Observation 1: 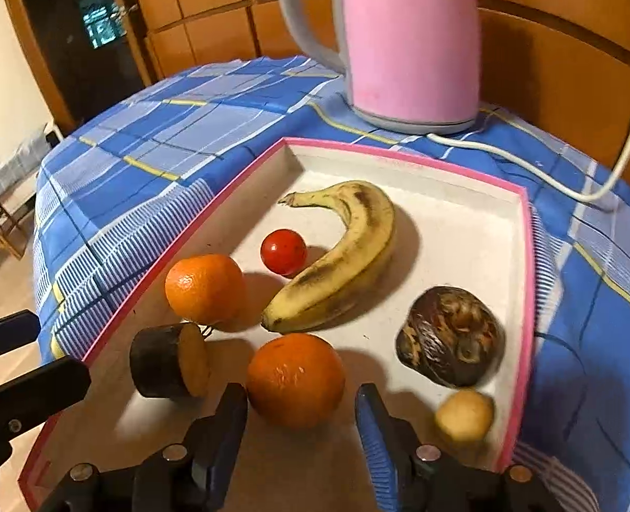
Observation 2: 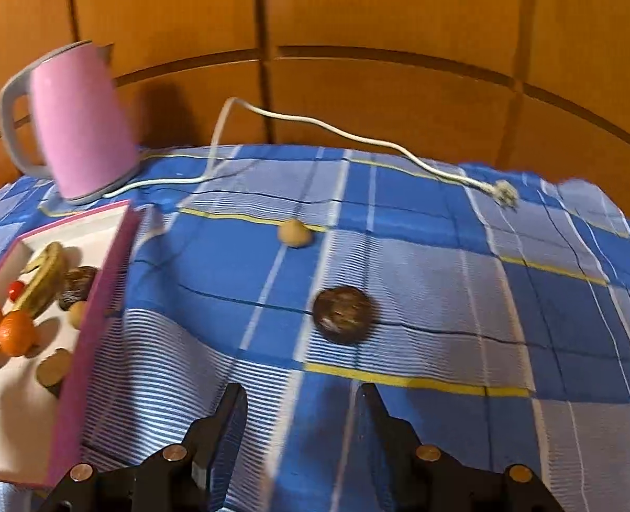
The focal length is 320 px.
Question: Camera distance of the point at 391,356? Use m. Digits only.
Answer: 0.206

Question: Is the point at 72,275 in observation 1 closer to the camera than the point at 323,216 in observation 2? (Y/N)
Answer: Y.

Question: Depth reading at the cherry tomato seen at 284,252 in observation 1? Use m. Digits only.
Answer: 0.171

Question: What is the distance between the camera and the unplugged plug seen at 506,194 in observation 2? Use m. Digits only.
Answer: 0.369

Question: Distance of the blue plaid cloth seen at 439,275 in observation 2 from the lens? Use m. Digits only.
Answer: 0.271

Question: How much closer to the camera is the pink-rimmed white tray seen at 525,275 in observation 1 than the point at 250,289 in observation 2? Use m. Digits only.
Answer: 0.114

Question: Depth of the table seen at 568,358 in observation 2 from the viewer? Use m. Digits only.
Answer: 0.197

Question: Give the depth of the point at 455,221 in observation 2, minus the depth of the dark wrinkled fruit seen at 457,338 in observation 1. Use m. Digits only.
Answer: 0.211

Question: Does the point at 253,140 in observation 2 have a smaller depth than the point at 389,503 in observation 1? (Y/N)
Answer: N.

